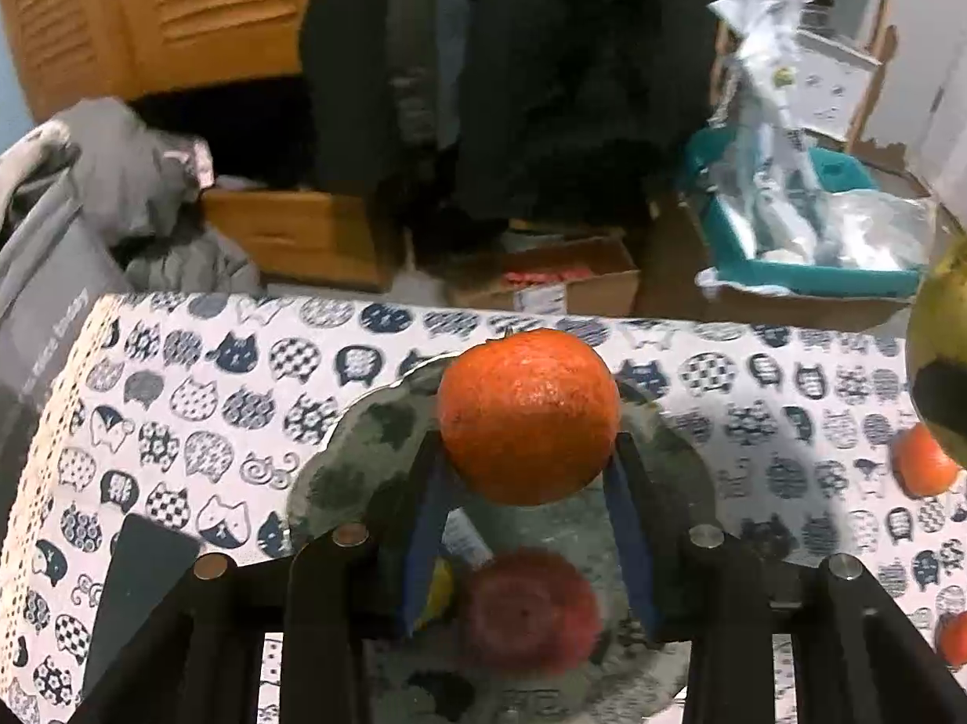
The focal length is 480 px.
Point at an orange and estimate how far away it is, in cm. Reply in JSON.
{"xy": [525, 405], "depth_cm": 9.9}
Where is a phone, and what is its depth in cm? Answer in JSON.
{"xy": [150, 560], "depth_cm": 22.0}
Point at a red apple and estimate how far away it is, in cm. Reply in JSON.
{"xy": [529, 609], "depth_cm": 19.7}
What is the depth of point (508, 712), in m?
0.206
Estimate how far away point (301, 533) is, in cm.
22.8
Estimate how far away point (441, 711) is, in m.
0.203
